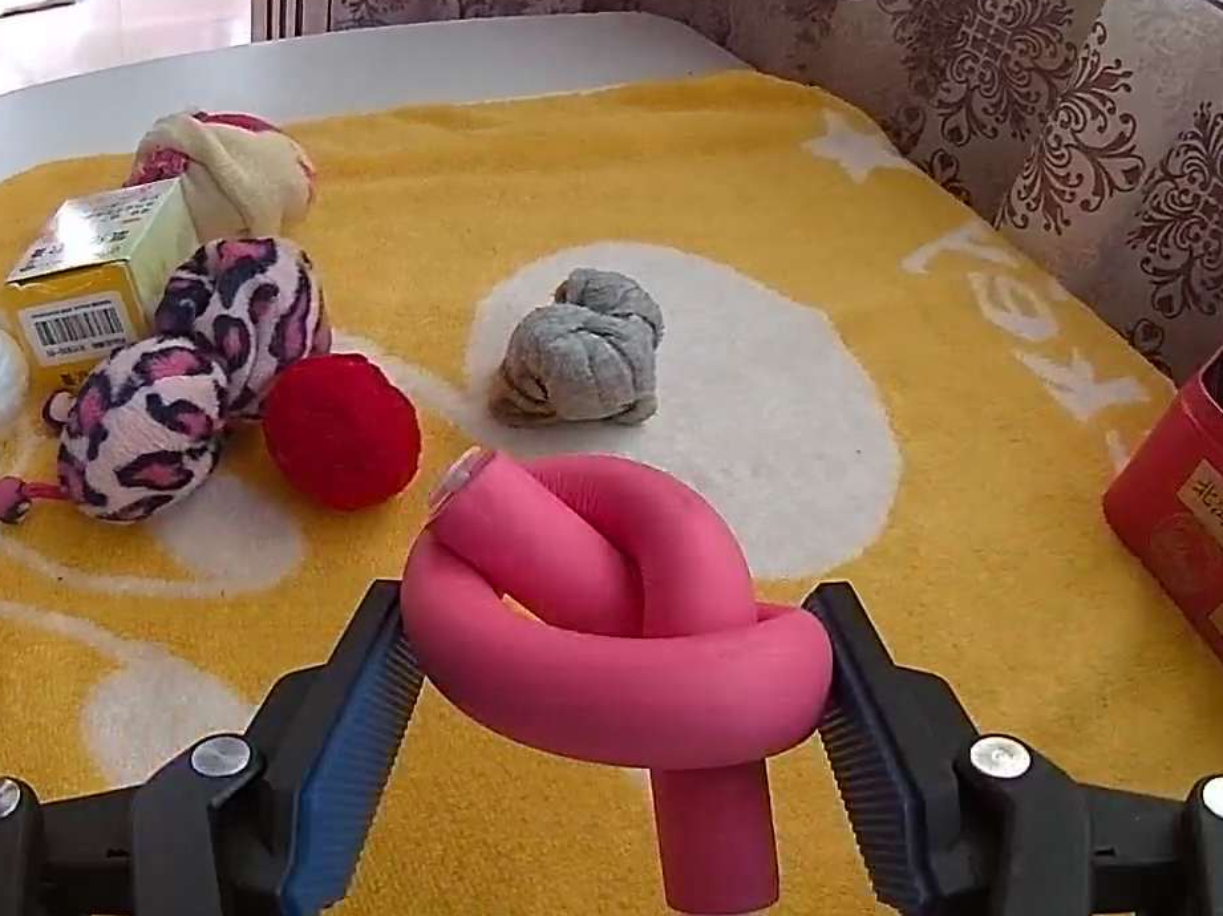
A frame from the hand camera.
<question>If this photo were flipped left to right, which half would the red pom appear in, right or left?
A. right
B. left</question>
<answer>A. right</answer>
<question>In a horizontally flipped copy of this photo, is the red pom to the right or left of the grey knot?
A. right
B. left</question>
<answer>A. right</answer>
